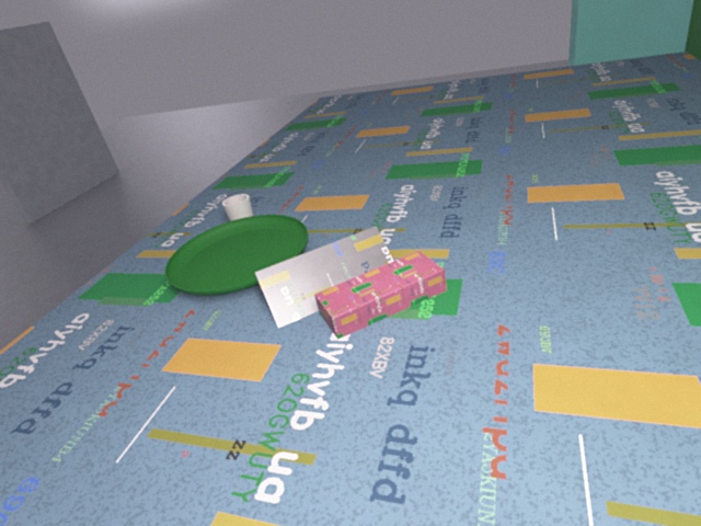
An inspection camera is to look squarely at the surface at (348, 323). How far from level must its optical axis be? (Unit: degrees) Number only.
0
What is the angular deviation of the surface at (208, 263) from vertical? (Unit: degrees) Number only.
90
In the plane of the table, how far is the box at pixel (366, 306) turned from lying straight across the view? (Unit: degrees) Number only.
25
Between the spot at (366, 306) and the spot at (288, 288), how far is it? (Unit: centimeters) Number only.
11
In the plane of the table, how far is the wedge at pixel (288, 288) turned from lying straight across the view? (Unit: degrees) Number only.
25
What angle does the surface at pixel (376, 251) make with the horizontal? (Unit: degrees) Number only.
45
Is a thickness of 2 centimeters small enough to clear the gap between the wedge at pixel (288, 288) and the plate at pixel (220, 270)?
Yes.
